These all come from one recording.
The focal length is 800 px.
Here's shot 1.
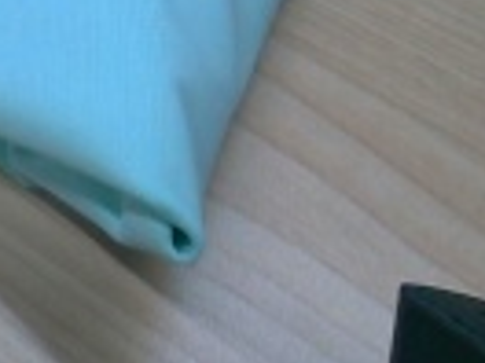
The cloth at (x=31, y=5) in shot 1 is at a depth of 13.2 centimetres.
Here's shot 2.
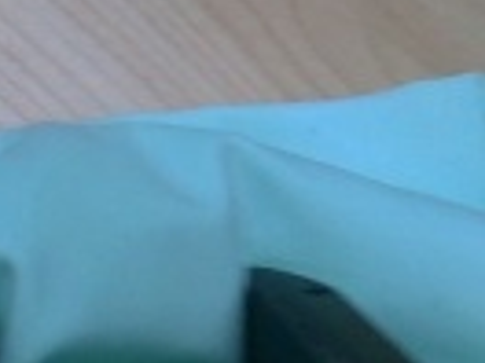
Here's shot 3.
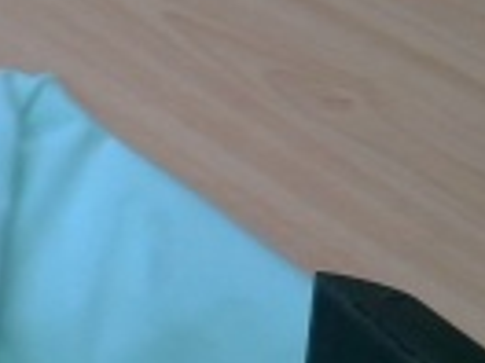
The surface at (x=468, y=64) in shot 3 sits 29.3 centimetres from the camera.
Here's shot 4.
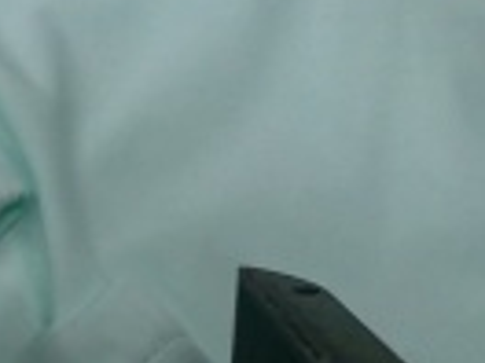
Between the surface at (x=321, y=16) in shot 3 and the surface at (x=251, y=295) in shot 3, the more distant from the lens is the surface at (x=321, y=16) in shot 3.
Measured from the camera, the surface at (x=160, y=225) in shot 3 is 21.6 centimetres away.
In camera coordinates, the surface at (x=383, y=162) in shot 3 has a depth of 25.6 centimetres.
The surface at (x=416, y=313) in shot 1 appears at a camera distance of 9.4 centimetres.
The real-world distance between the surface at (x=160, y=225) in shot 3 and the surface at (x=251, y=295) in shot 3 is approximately 3.0 centimetres.
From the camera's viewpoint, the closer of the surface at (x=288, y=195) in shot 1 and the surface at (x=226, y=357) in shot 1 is the surface at (x=226, y=357) in shot 1.
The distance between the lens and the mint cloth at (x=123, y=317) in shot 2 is 8.9 centimetres.
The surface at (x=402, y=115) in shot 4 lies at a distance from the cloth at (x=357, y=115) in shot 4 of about 0.7 centimetres.
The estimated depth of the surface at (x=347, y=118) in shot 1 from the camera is 16.8 centimetres.
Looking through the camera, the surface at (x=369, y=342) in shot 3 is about 9.0 centimetres away.
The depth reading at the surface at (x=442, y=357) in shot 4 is 12.5 centimetres.
